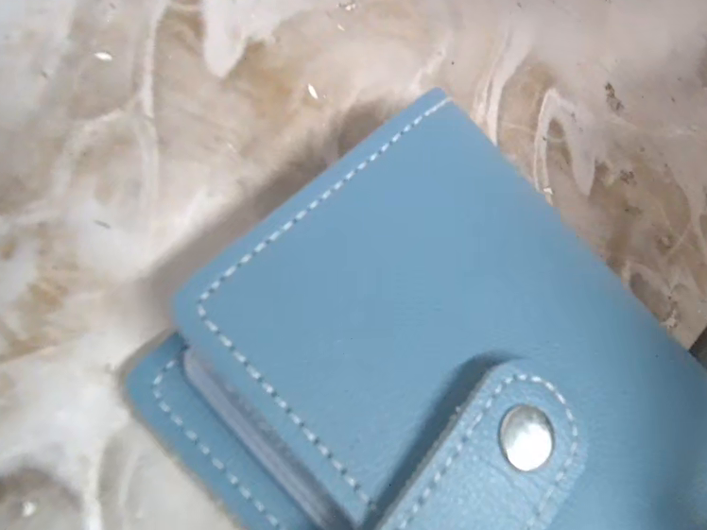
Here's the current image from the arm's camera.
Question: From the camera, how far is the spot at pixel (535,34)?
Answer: About 18.1cm from the camera.

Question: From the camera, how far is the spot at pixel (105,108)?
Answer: About 12.0cm from the camera.

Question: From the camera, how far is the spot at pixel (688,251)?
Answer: About 17.1cm from the camera.

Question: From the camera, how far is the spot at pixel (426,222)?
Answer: About 11.2cm from the camera.

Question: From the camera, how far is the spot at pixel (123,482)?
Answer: About 9.5cm from the camera.

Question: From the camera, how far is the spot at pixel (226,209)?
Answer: About 12.1cm from the camera.

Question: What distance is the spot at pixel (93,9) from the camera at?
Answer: Looks like 12.8cm.

